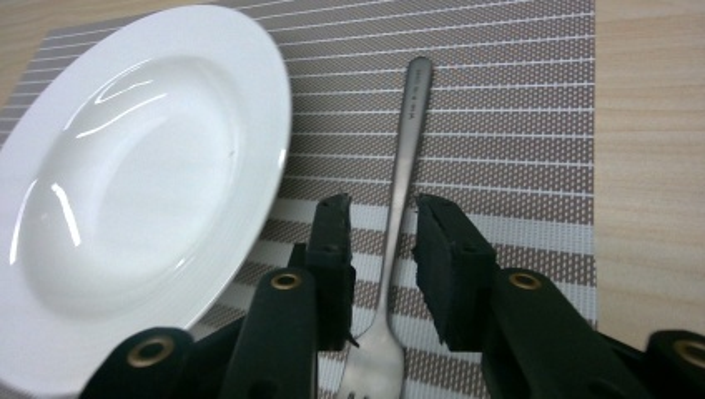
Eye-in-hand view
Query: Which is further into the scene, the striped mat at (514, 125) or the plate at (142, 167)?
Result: The plate.
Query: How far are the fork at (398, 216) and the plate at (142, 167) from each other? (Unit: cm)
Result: 16.2 cm.
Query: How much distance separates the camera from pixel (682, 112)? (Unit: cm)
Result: 13.8 cm.
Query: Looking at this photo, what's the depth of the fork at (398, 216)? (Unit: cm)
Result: 15.8 cm.
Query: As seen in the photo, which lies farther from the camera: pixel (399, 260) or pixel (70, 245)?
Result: Pixel (70, 245).
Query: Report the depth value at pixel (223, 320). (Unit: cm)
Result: 17.2 cm.
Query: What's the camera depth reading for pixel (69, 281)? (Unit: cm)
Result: 19.4 cm.
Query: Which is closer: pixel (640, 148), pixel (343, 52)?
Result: Pixel (640, 148).
